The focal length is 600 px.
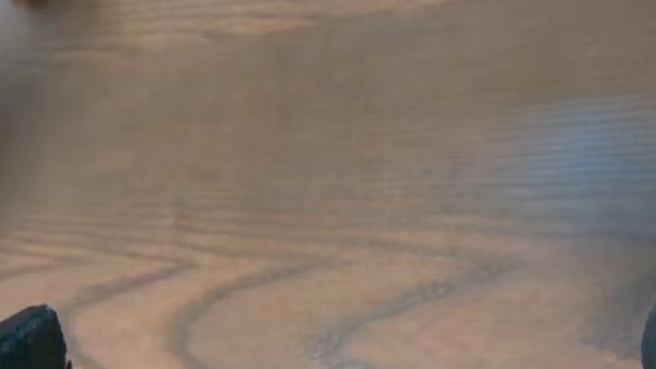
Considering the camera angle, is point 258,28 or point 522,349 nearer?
point 522,349

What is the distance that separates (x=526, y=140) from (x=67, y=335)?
1.007 feet

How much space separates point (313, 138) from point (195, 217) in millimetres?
92

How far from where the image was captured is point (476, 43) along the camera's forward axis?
36.2 cm

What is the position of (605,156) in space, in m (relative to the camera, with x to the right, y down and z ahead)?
(0.143, -0.014, 0.302)

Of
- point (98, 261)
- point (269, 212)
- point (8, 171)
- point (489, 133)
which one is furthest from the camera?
point (8, 171)

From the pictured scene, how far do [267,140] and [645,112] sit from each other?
0.738ft

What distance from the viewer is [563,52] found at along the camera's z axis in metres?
0.337

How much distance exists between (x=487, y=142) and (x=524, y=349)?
112 millimetres

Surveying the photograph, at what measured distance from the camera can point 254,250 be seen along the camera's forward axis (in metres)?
0.362

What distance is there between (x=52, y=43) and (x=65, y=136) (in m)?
0.125

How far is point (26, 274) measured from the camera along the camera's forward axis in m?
0.430

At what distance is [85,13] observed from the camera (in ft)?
1.808

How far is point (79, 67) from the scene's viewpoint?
1.695ft

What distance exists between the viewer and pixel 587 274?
282mm

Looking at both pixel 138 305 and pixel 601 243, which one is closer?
pixel 601 243

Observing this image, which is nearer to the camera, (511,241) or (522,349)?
(522,349)

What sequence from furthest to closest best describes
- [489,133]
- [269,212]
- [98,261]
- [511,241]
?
[98,261]
[269,212]
[489,133]
[511,241]

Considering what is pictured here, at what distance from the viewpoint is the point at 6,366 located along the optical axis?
0.282 ft

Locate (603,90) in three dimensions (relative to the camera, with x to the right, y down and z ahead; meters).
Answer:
(0.150, -0.051, 0.317)

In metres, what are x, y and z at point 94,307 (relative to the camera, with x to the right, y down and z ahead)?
(-0.149, 0.078, 0.393)

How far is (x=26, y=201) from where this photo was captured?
0.465 meters

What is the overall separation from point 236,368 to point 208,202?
0.357 ft
